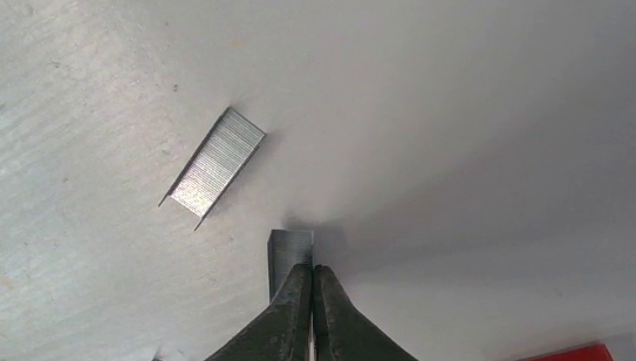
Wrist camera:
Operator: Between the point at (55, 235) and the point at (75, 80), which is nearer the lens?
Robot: The point at (75, 80).
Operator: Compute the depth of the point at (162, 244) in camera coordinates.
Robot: 6.1 in.
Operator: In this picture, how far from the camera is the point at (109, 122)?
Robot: 5.5 in.
